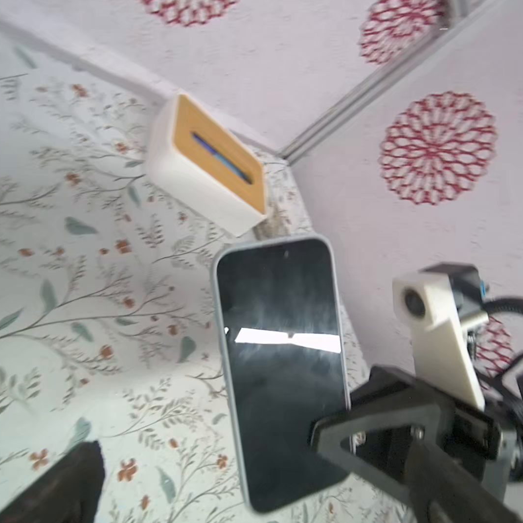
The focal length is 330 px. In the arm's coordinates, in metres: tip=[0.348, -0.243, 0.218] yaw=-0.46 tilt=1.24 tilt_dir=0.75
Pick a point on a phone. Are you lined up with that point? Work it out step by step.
Phone: pixel (271, 278)
Spot straight below the gripper: (15, 500)
Offset right in the picture ≈ 0.040 m
Offset up in the picture ≈ 0.091 m
Picture right, in the arm's axes = (cos(yaw), sin(yaw)) = (cos(-0.46), sin(-0.46)) = (0.896, -0.444)
Picture up, in the arm's axes = (-sin(yaw), cos(yaw)) = (0.444, 0.896)
Move = offset right × picture right + offset up × picture up = 0.040 × (0.896, -0.444) + 0.091 × (0.444, 0.896) = (0.076, 0.064) m
New position = tip + move = (0.348, -0.243) + (0.076, 0.064) = (0.424, -0.179) m
Distance to move = √(0.076² + 0.064²) = 0.099 m
Lined up (within 0.02 m)? 0.099 ≥ 0.02, so no
